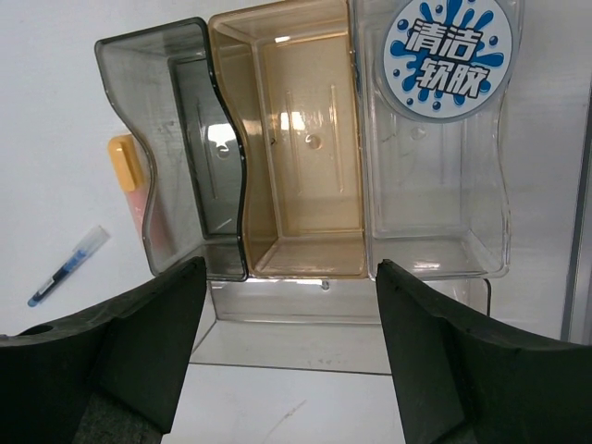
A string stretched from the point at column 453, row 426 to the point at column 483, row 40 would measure 0.163 m.
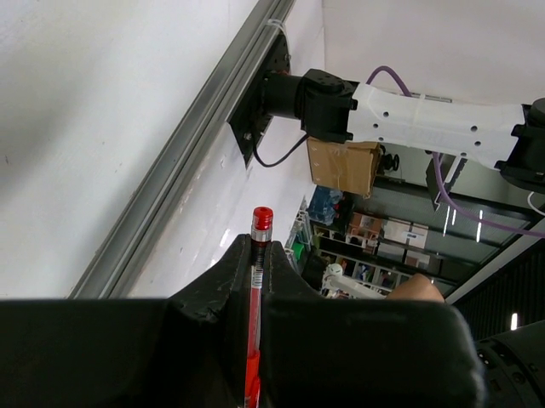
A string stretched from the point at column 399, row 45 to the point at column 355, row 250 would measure 4.433 m.
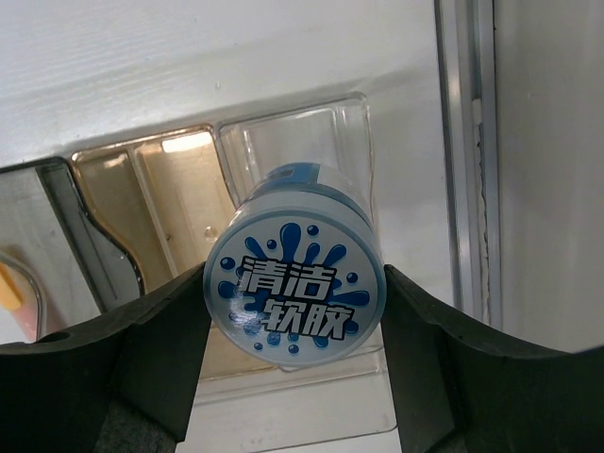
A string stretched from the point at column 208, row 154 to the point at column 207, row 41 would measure 0.072 m.
